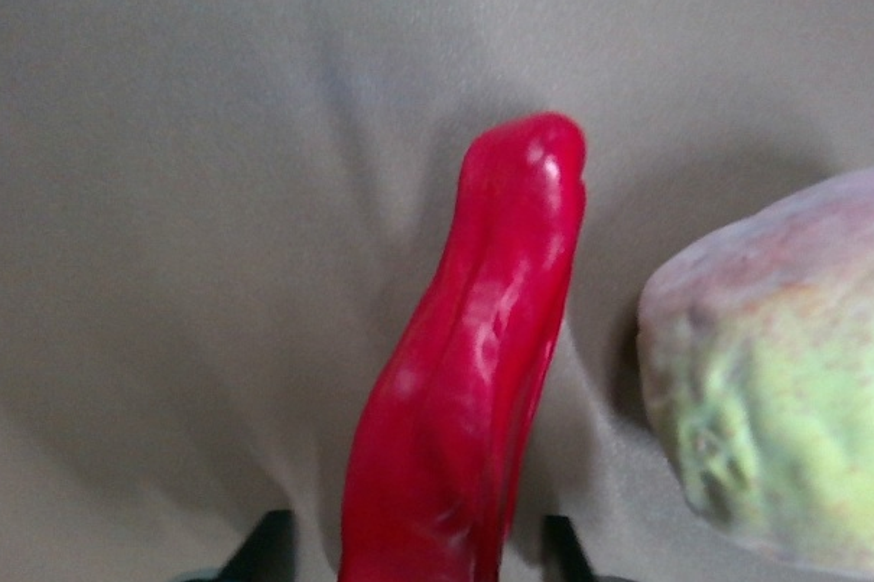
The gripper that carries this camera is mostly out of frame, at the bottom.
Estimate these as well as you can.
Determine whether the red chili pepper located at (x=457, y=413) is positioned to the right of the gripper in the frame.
Yes.
